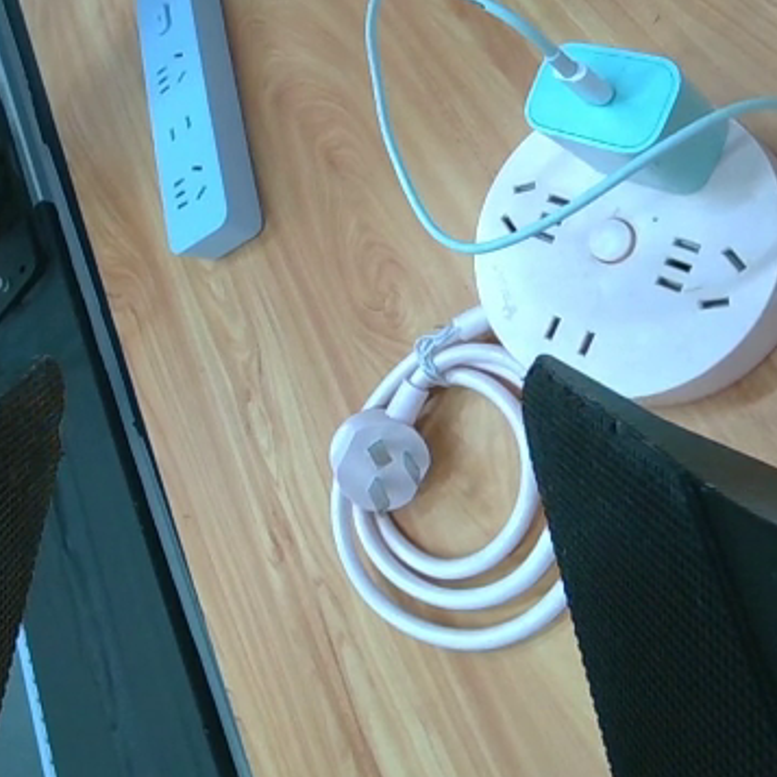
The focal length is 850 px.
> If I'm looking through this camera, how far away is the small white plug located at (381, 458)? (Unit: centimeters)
approx. 30.9 cm
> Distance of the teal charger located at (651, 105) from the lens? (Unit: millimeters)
approx. 220 mm
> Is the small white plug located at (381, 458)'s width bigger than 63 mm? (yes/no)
no
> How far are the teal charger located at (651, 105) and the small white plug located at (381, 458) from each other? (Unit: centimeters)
approx. 15.6 cm
